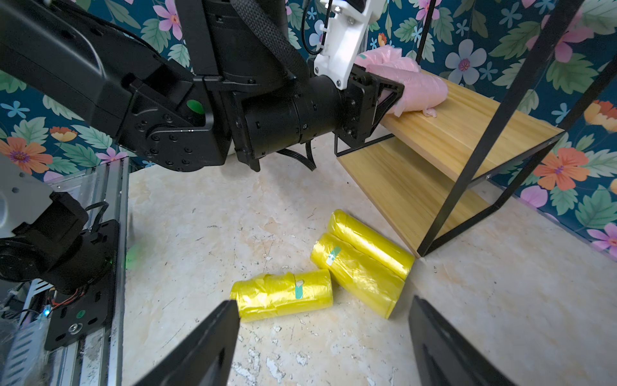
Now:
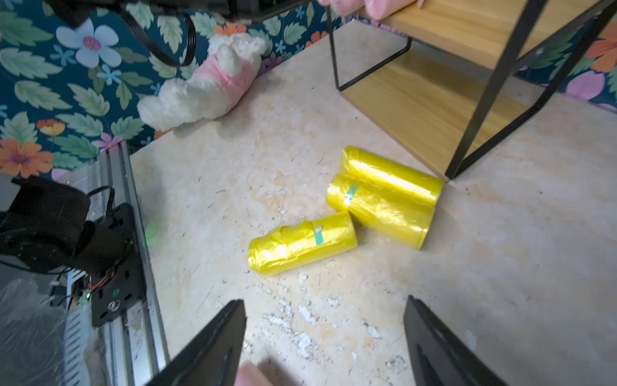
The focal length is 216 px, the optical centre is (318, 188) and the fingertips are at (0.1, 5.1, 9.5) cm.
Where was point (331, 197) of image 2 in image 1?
[316, 254]
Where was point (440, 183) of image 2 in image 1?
[412, 258]
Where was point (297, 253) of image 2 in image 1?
[276, 304]
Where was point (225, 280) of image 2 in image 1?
[198, 320]
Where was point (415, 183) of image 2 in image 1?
[391, 255]
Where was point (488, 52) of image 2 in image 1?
[452, 169]
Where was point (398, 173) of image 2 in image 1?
[377, 243]
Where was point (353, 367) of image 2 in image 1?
out of view
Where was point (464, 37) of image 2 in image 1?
[436, 152]
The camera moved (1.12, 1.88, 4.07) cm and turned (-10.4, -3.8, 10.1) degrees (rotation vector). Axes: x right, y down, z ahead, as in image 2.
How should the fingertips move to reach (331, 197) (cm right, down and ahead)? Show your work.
In image 1: (316, 254)
Lens distortion: small, but non-square pixels can throw off triangulation
Depth by eye ≈ 30.2 cm
Right of the camera = (x - centre x) · depth / focal length = (331 - 318) · 30.2 / 216 = 1.8 cm
Down from the camera = (y - centre y) · depth / focal length = (197 - 188) · 30.2 / 216 = 1.3 cm
From the fingertips = (right, down, depth) - fingertips = (1.8, 1.3, 30.2) - (0.1, 5.1, 9.5) = (1.7, -3.8, 20.7) cm
Between the fingers? no
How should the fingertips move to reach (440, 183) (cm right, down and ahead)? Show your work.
In image 1: (412, 258)
Lens distortion: small, but non-square pixels can throw off triangulation
Depth by eye ≈ 28.1 cm
Right of the camera ≈ 15.8 cm
Down from the camera ≈ -0.5 cm
From the fingertips = (right, down, depth) - fingertips = (15.8, -0.5, 28.1) - (0.1, 5.1, 9.5) = (15.7, -5.6, 18.6) cm
Between the fingers? no
